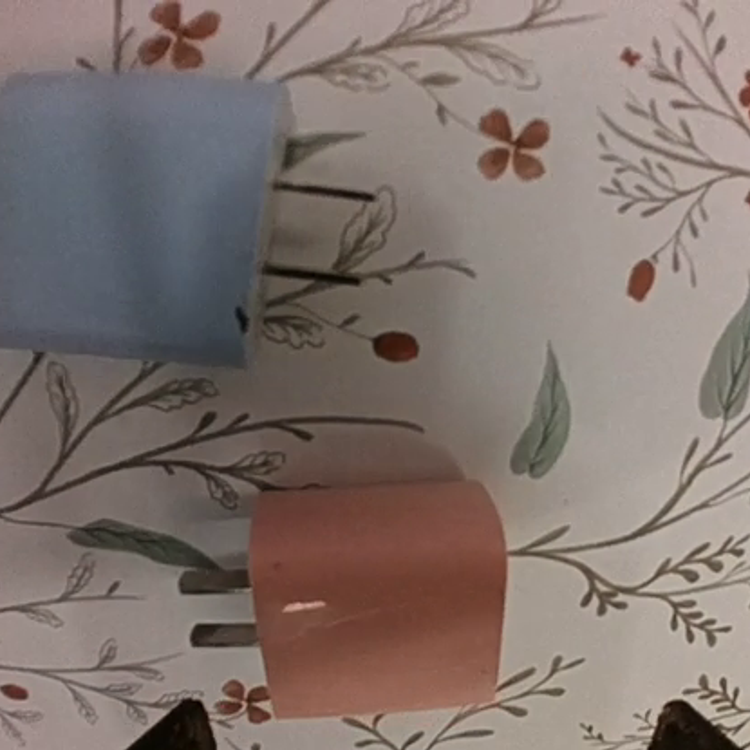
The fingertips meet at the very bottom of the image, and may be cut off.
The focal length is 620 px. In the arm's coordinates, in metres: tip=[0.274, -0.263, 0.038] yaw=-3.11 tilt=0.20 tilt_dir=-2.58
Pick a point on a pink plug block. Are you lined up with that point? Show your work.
Pink plug block: at (378, 582)
Where the gripper would land: (421, 694)
Gap right in the picture ≈ -0.007 m
Gap up in the picture ≈ 0.025 m
Picture right, in the arm's axes = (cos(yaw), sin(yaw)) = (cos(-3.11), sin(-3.11)) = (-1.000, -0.032)
Picture up, in the arm's axes = (-sin(yaw), cos(yaw)) = (0.032, -1.000)
Move = gap right * picture right + gap up * picture up = -0.007 * (-1.000, -0.032) + 0.025 * (0.032, -1.000) = (0.008, -0.025) m
Target = tip + move = (0.274, -0.263) + (0.008, -0.025) = (0.282, -0.288) m
Length of the move = sqrt(0.008^2 + (-0.025)^2) = 0.026 m
Lined up (within 0.02 m)? 0.026 >= 0.02, so no
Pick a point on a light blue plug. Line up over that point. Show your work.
Light blue plug: at (125, 185)
Where the gripper would land: (421, 694)
Gap right in the picture ≈ -0.038 m
Gap up in the picture ≈ 0.087 m
Picture right, in the arm's axes = (cos(yaw), sin(yaw)) = (cos(-3.11), sin(-3.11)) = (-1.000, -0.032)
Picture up, in the arm's axes = (-sin(yaw), cos(yaw)) = (0.032, -1.000)
Move = gap right * picture right + gap up * picture up = -0.038 * (-1.000, -0.032) + 0.087 * (0.032, -1.000) = (0.041, -0.086) m
Target = tip + move = (0.274, -0.263) + (0.041, -0.086) = (0.315, -0.349) m
Length of the move = sqrt(0.041^2 + (-0.086)^2) = 0.095 m
Lined up before moving (within 0.02 m)? 0.095 >= 0.02, so no
